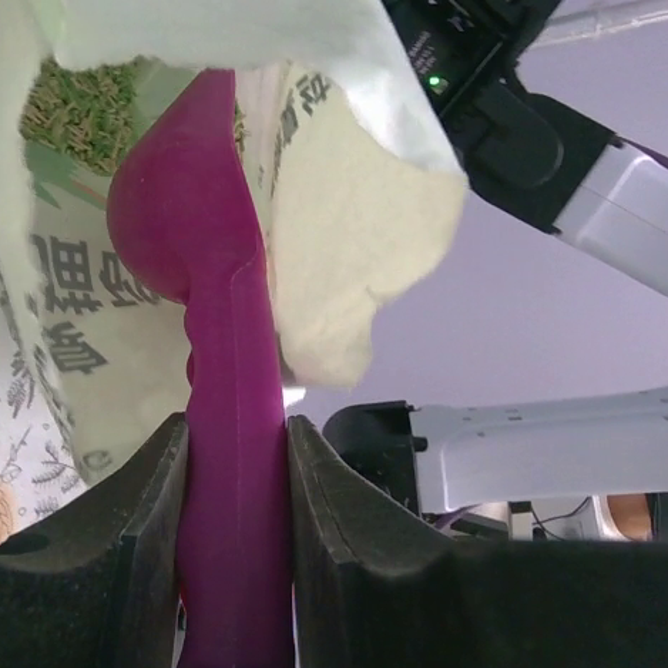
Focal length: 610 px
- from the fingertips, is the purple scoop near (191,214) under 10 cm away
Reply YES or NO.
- YES
